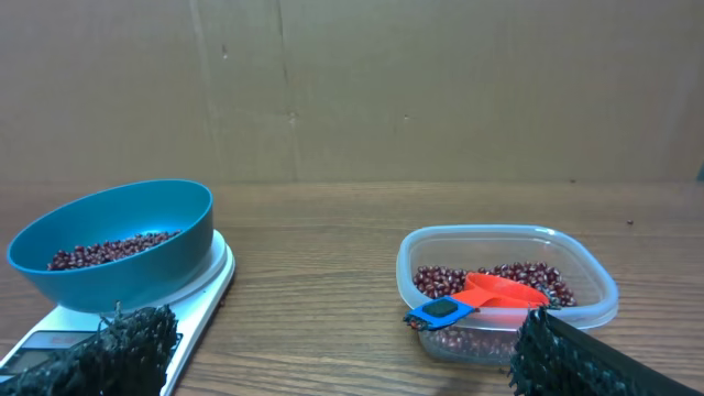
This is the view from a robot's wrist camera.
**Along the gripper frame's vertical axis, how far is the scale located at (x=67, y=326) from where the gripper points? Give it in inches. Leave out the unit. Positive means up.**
-6.7

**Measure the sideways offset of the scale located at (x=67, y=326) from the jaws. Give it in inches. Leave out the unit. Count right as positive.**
-10.2

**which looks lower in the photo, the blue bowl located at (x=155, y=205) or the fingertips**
the fingertips

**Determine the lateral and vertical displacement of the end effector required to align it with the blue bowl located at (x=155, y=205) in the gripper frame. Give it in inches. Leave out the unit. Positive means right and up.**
(-8.9, -4.3)

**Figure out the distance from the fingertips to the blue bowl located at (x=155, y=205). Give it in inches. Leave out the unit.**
15.2

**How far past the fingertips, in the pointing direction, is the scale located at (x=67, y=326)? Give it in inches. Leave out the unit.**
6.7

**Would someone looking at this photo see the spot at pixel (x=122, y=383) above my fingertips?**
no

